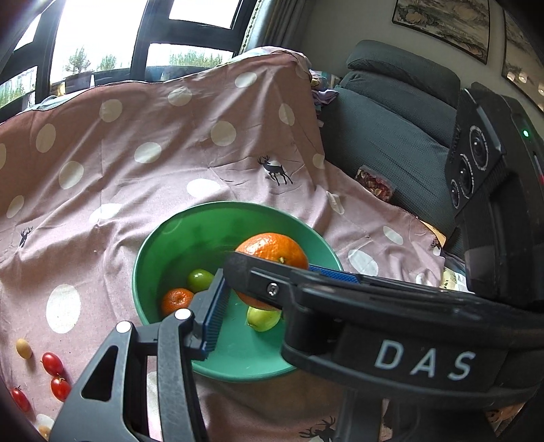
Along the viewing direction, how far away is the surface at 114,158?
a: 0.73 m
b: 0.35 m
b
What's the range from the camera to the surface at 439,160?
a: 0.88 m
b: 0.50 m
b
I need to know which is nearer the camera, the surface at 182,143 or the surface at 330,260.
a: the surface at 330,260
b: the surface at 182,143
a
How far does the camera sit from the surface at 134,287?
a: 0.14 m
b: 0.50 m
c: 0.26 m
d: 0.94 m
a
Give me the depth of the surface at 157,96.
a: 0.25 m
b: 0.14 m
c: 0.08 m
d: 0.43 m
d
Can you tell how far the surface at 181,184 is from the camera?
a: 0.39 m
b: 0.64 m
a
